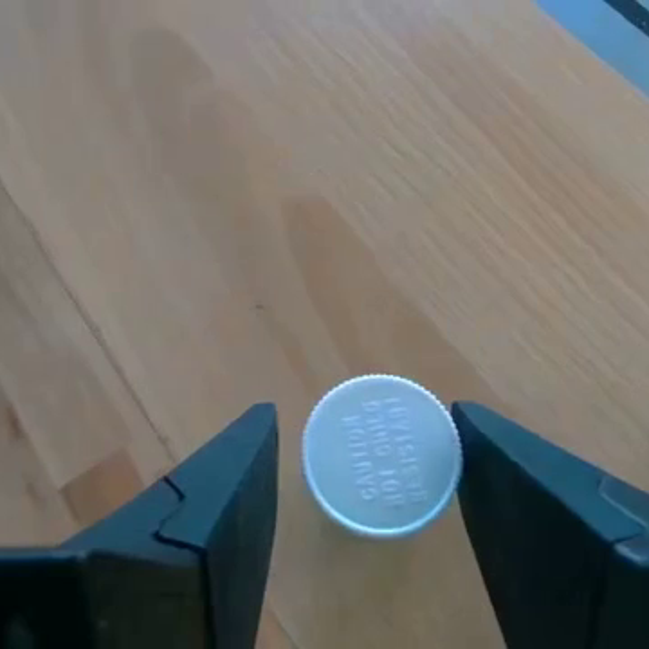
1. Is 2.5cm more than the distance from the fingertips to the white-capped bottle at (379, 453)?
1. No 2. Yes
2
